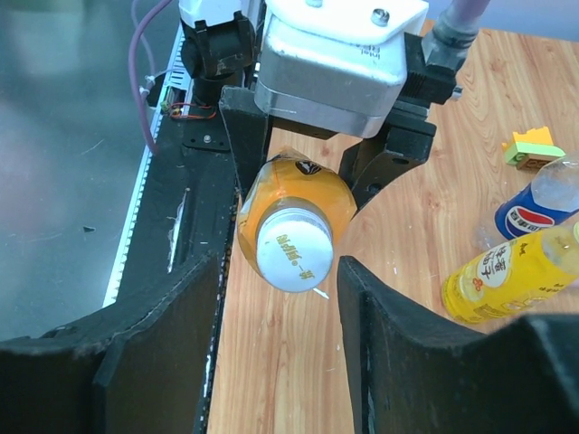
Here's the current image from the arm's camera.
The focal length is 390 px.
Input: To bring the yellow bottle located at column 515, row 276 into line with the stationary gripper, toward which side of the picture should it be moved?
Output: left
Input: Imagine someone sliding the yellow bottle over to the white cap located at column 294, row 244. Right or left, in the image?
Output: left
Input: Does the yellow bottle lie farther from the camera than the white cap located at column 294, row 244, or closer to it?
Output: farther
